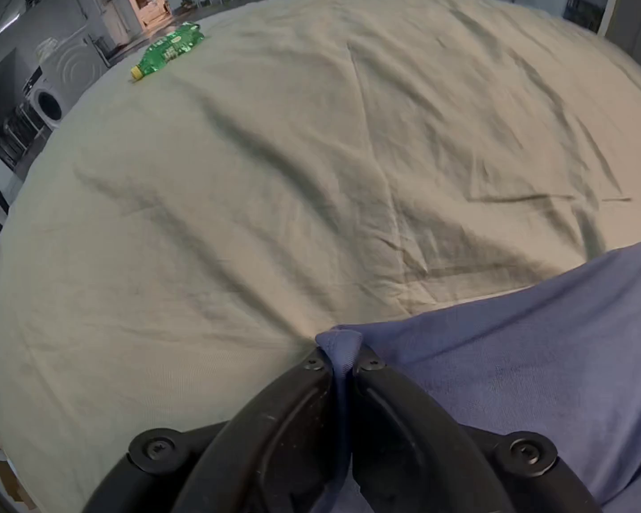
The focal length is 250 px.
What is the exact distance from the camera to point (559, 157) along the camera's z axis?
0.381 feet

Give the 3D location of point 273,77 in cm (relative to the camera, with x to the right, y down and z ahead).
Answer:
(-4.8, -16.6, 19.7)

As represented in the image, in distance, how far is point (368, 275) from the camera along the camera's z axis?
111mm

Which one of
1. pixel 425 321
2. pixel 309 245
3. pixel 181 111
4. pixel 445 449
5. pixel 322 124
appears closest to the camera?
pixel 445 449

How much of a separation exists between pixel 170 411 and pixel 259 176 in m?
0.139

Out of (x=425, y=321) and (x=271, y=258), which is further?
(x=271, y=258)

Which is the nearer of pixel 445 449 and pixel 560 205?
pixel 445 449

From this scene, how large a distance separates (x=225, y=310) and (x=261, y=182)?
74 mm

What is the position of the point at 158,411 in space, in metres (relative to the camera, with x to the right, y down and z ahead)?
(-0.086, 0.082, 0.101)

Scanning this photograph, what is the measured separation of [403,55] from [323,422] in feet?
0.948

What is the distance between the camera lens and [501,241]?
0.336 feet

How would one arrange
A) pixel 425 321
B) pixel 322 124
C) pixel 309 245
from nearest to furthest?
pixel 425 321 → pixel 309 245 → pixel 322 124

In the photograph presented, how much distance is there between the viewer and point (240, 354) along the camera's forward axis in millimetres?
107

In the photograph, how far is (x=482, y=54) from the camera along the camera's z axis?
0.180 m

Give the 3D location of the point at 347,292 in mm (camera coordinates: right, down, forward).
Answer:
(12, 16, 110)

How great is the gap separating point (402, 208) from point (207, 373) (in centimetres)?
12.4

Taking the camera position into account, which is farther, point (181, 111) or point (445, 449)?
point (181, 111)

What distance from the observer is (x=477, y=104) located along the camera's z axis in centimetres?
14.6

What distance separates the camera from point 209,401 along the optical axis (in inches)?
3.96

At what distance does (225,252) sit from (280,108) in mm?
120

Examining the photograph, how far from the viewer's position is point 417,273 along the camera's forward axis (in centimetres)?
10.7

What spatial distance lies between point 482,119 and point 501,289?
0.125 m

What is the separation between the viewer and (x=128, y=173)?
180mm
